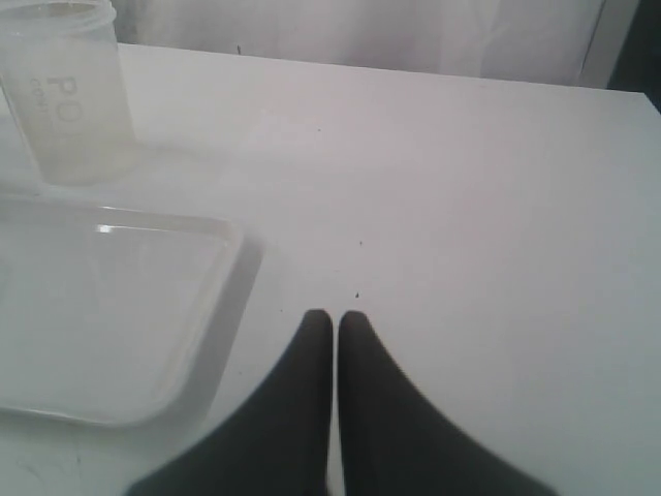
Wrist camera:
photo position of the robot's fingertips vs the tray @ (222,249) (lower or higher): lower
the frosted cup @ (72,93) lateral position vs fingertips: 20.3 centimeters to the left
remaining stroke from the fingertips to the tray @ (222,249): 25.7 centimeters
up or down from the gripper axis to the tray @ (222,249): down
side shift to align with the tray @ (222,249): 8.0 centimeters to the left
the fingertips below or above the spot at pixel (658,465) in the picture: above
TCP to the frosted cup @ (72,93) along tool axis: 32.3 centimeters
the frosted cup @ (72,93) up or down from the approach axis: up
